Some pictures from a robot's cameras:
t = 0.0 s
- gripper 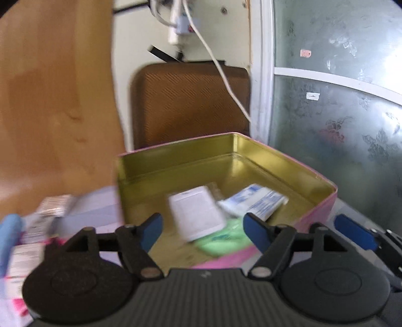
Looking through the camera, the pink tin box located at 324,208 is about 8.3 inches away.
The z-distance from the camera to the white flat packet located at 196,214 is 11.2 inches.
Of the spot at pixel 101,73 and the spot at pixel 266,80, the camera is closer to the spot at pixel 101,73.
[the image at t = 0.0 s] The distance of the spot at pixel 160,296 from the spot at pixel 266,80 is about 22.5 inches.
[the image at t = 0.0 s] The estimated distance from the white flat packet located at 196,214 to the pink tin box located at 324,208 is 7.4 inches.
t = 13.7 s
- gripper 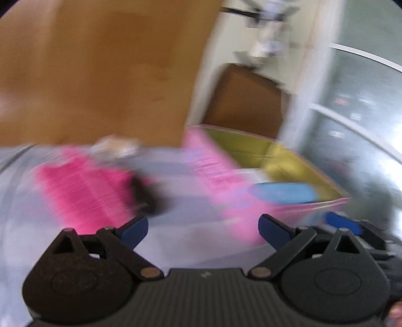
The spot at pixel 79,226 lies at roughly 6.3 inches from the camera.
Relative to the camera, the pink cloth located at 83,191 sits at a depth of 8.2 inches.
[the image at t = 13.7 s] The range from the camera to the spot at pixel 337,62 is 17.9 inches.
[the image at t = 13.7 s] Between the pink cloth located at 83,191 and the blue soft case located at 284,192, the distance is 12.5 inches.
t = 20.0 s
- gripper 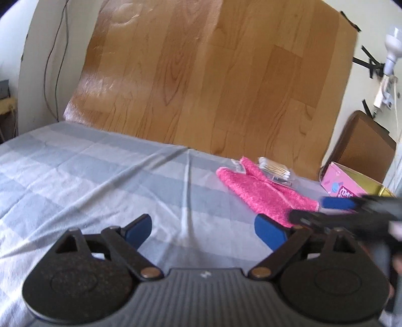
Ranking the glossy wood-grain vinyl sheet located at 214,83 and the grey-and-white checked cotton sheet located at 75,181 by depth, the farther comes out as the glossy wood-grain vinyl sheet.
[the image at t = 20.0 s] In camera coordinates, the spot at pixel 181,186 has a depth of 10.1 inches.
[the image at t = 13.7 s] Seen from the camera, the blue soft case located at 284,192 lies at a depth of 12.2 inches.
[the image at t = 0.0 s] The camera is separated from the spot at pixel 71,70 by 11.1 inches.
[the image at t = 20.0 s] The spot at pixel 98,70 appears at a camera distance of 15.3 inches.
